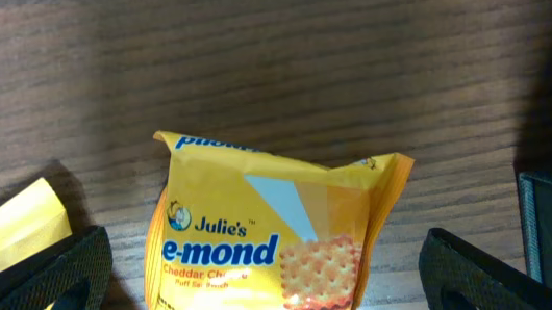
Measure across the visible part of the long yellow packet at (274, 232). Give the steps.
True span: about 7.1 cm
Edges: (152, 221), (373, 242)
Span in the image = sqrt((373 - 152)^2 + (242 - 221)^2) = 222 px
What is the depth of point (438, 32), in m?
0.114
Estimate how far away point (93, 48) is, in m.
0.114
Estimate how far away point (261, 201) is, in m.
0.096
